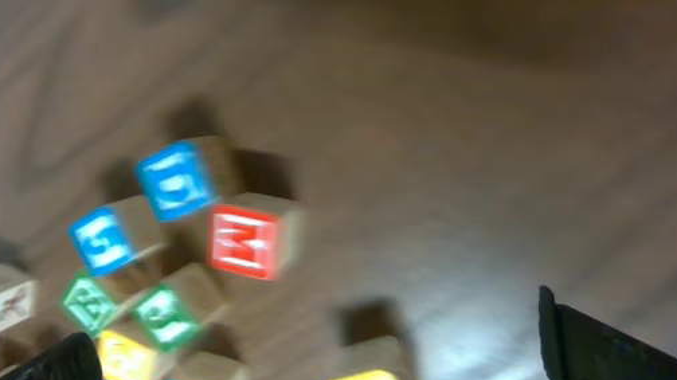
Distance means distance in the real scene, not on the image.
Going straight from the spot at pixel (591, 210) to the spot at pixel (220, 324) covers 19 cm.
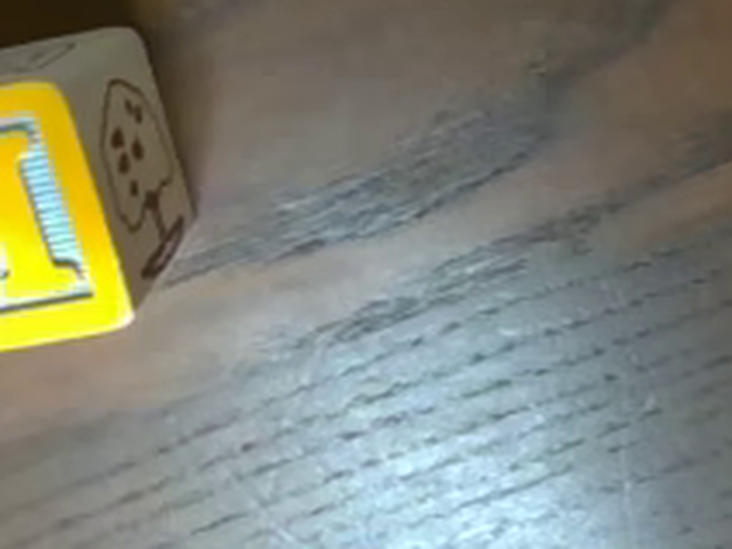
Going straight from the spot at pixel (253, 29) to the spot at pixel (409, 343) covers 5 cm.
